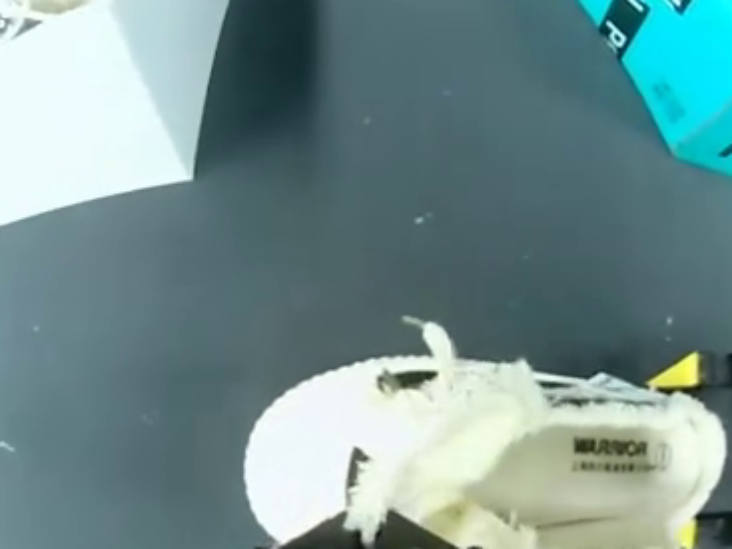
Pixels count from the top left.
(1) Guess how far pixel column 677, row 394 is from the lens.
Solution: 184 mm
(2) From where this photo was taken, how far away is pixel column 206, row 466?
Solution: 192 mm
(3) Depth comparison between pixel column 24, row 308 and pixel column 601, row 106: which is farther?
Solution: pixel column 601, row 106
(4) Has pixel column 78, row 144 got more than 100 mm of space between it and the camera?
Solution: yes
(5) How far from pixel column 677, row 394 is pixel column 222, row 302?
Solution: 262 mm
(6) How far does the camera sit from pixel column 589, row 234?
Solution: 263 mm
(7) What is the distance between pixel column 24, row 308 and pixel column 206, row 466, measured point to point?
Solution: 167 mm
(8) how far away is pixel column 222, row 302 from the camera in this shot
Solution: 225 mm
